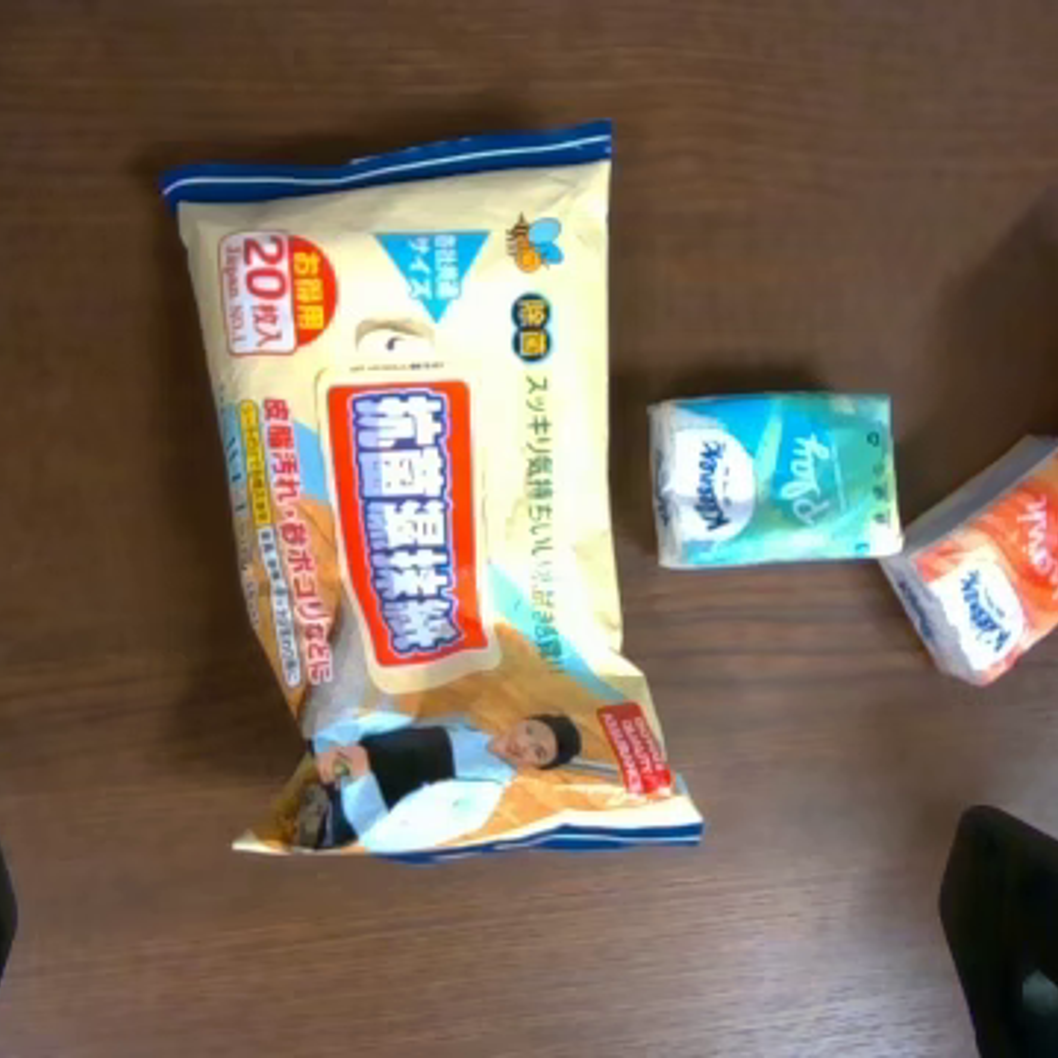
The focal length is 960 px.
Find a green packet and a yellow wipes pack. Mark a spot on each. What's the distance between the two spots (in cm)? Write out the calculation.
Green packet: at (771, 459), depth ≈ 30.0 cm
Yellow wipes pack: at (401, 268), depth ≈ 28.0 cm
Difference across the image ≈ 12.7 cm
Depth difference = 30.0 − 28.0 = 2.0 cm
Straight-line distance = √(difference across the image² + depth difference²) = √(12.7² + 2.0²) = 12.9 cm
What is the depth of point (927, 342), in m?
0.337
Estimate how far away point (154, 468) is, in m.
0.299
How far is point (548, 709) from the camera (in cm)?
28.2
